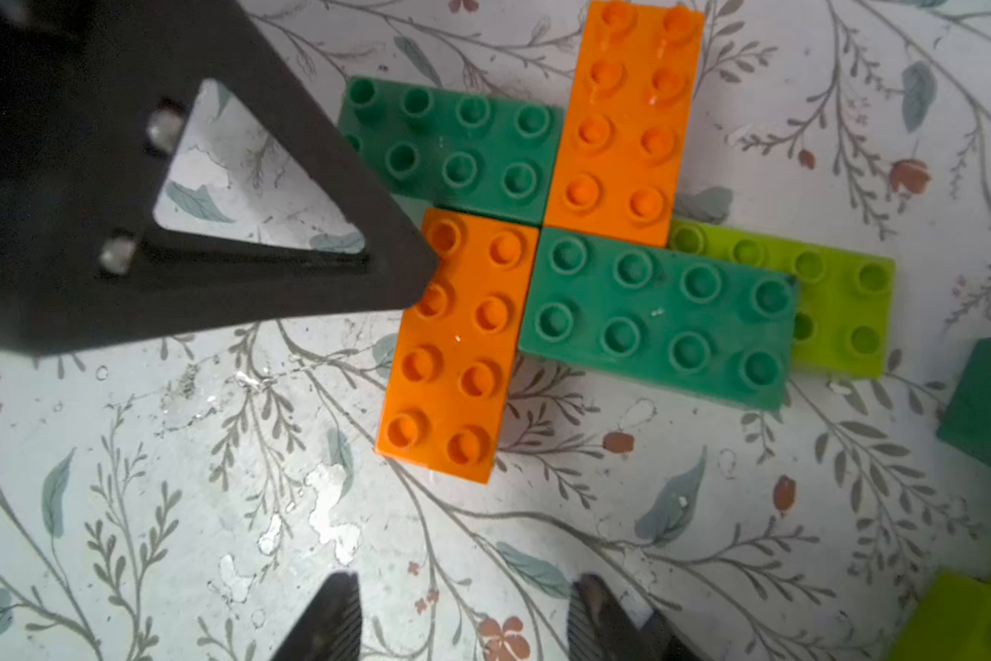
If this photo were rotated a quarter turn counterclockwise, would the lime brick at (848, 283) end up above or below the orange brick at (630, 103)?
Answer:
above
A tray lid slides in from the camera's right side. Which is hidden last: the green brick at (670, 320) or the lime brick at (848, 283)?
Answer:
the green brick
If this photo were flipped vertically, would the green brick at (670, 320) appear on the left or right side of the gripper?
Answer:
right
